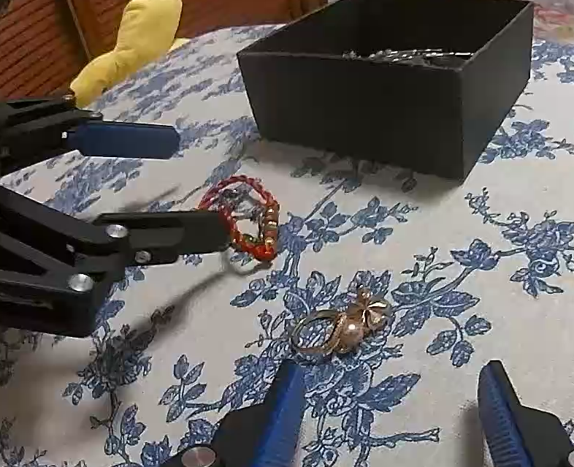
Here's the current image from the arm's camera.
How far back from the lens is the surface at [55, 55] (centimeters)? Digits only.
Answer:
81.7
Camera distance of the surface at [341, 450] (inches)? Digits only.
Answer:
4.8
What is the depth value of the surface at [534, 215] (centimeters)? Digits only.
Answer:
16.7
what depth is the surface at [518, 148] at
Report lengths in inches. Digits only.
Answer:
8.0
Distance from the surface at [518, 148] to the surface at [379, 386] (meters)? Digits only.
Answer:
0.145
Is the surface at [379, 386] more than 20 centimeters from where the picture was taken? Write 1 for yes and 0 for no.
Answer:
0
